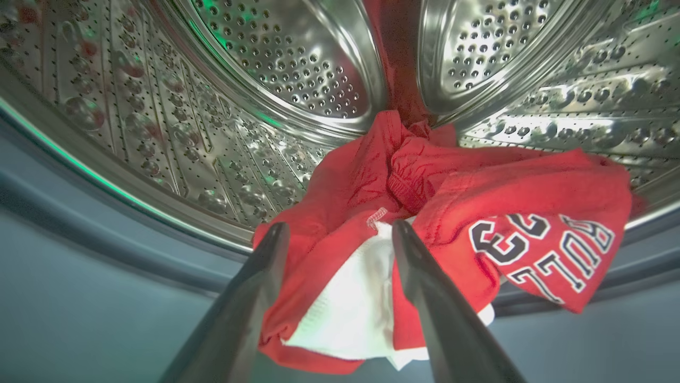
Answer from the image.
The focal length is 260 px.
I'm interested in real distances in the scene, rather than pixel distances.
Q: What is the direct line distance between the spot at (107,263) and the spot at (153,255)?
A: 2.1 cm
Q: Estimate the distance between the camera and the spot at (107,263).
A: 11.0 cm
Q: Compare the spot at (153,255) with the spot at (132,360): which one is closer to the camera?
A: the spot at (132,360)
Q: From the viewpoint of this shot, is the spot at (111,214) under 26 cm away?
A: yes
Q: How long would a straight line from the spot at (111,214) to the spot at (132,360) be?
A: 6.6 cm
Q: please estimate depth for the spot at (92,259)
A: 10.6 cm
Q: What distance separates the spot at (147,349) from the camera?
A: 10.7 cm
Q: Quick one: depth of the spot at (95,174)?
A: 12.0 cm
